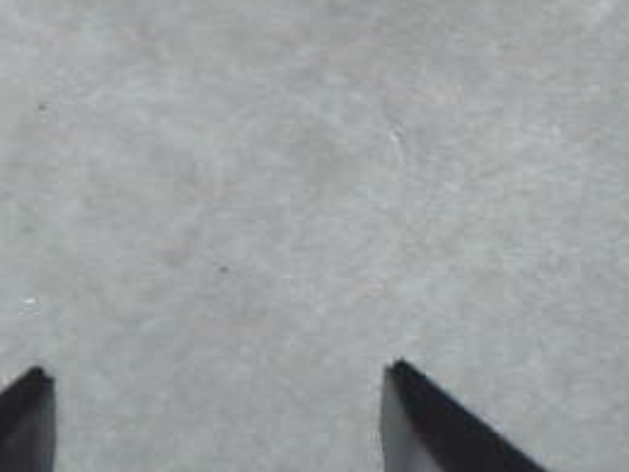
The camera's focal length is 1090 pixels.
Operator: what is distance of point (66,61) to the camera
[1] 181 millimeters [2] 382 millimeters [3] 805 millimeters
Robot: [2]
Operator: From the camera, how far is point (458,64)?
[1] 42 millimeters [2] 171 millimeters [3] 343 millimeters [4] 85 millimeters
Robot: [3]
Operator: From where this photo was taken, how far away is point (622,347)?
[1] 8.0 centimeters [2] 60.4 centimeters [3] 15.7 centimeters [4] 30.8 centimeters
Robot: [4]
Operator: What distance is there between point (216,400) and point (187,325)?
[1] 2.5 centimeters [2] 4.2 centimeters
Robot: [1]
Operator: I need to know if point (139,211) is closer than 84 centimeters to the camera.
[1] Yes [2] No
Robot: [1]
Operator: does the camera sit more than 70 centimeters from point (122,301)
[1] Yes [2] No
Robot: [2]
